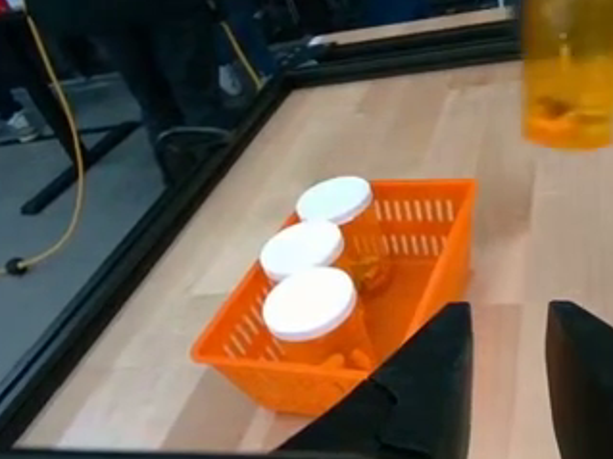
| farthest of the surface at x=514, y=271 and the surface at x=425, y=425 | surface at x=514, y=271 |
| 3D distance between the surface at x=306, y=123 and the surface at x=371, y=367 (mm) | 375 |
| excess range of the surface at x=170, y=390 relative to the surface at x=371, y=367 (mm) | 76 |
| the surface at x=494, y=29 camera range (mm) | 648 |
| the surface at x=573, y=354 camera range (mm) | 80 |
| Euclidean the surface at x=573, y=354–the surface at x=514, y=271 (mm) | 302 |
| depth reading for the surface at x=306, y=123 (mm) | 641 |
